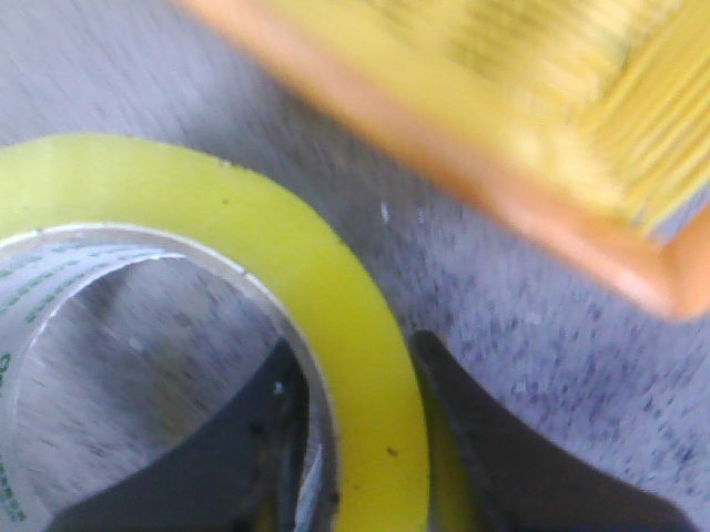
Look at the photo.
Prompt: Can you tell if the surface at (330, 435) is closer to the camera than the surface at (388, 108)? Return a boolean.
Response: true

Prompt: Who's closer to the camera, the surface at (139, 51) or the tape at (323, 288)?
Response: the tape at (323, 288)

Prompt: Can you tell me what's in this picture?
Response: A roll of yellow tape sits by dark gripper fingers on a speckled grey surface, with part of a blurry orange-rimmed container with a ribbed yellow interior at the upper right.

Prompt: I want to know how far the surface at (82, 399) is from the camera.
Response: 18.2 centimeters

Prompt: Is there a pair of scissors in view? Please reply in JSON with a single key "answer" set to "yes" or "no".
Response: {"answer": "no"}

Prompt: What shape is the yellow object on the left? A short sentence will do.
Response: It is shaped like a ring.

